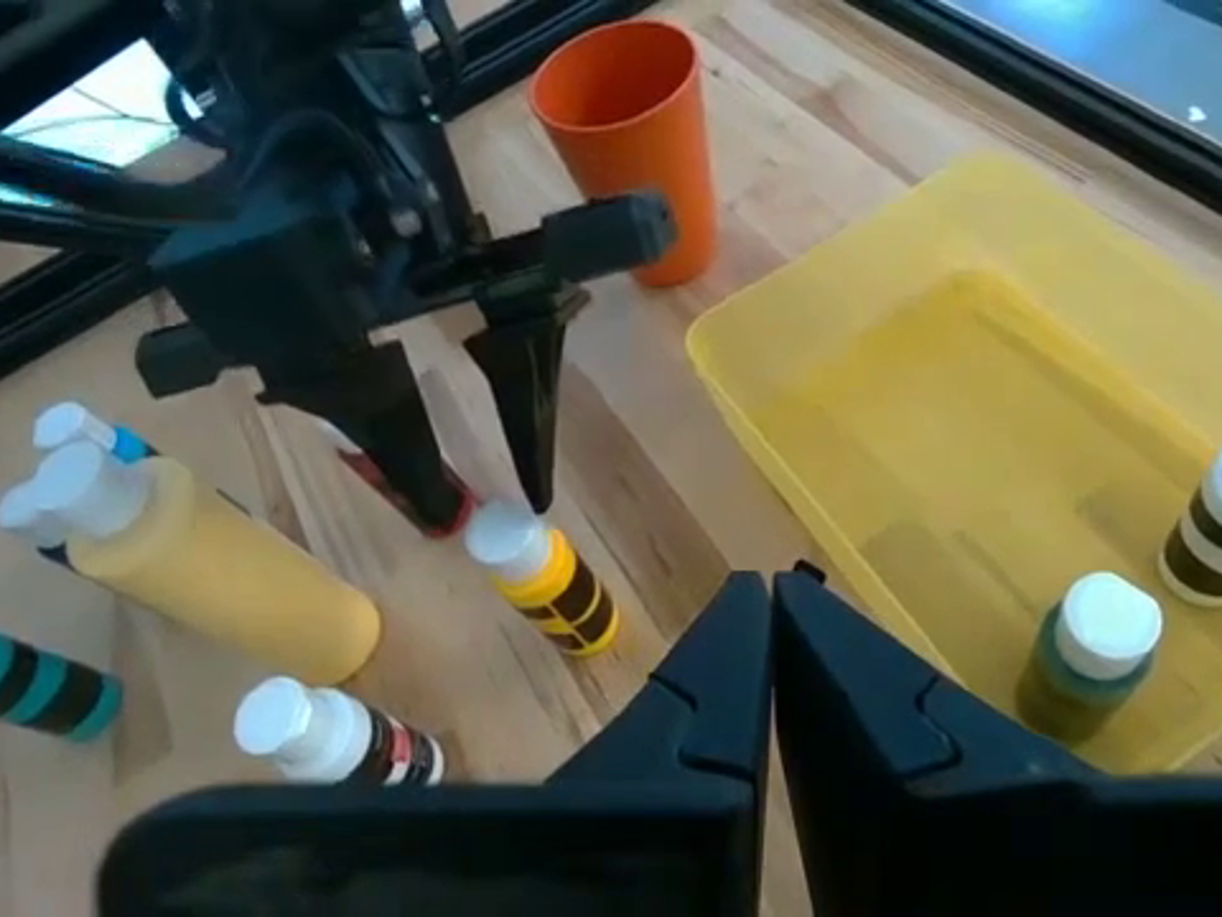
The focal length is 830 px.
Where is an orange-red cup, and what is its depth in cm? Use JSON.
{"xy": [647, 154], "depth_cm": 39.5}
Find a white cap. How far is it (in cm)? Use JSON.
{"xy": [1106, 635], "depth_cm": 23.8}
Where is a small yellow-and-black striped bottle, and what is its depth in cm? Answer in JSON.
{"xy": [518, 546], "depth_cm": 29.9}
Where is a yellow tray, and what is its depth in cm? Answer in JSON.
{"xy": [986, 383], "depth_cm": 40.9}
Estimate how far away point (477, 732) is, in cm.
36.9
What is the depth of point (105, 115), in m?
0.749
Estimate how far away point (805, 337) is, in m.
0.426
